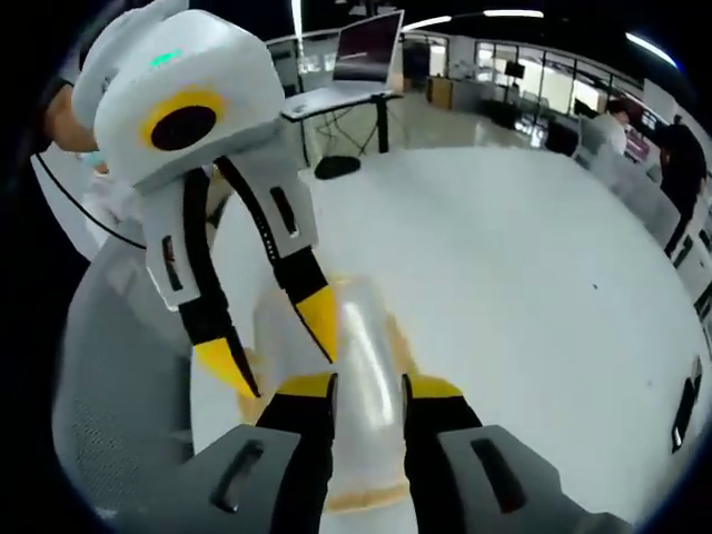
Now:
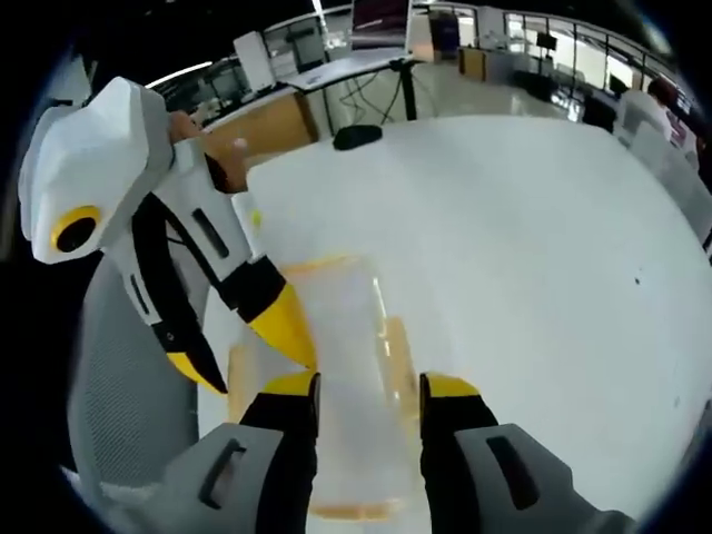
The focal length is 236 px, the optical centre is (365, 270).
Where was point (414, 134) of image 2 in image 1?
[392, 165]
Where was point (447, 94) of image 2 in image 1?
[415, 122]
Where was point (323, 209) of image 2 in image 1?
hidden
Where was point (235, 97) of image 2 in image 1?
hidden
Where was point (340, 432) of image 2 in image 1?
[355, 438]
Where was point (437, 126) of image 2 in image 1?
[414, 158]
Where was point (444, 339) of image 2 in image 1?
[438, 345]
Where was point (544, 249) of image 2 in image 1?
[515, 264]
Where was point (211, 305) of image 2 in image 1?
hidden
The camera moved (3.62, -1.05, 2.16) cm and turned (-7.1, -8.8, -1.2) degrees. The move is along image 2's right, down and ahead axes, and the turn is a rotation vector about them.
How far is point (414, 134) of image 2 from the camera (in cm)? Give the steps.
Same point in image 1: (392, 165)
Lens distortion: too large to triangulate
Estimated depth ≈ 40.8 cm
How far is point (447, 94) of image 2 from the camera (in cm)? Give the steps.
Same point in image 1: (415, 122)
Lens distortion: too large to triangulate
Estimated depth ≈ 250.7 cm
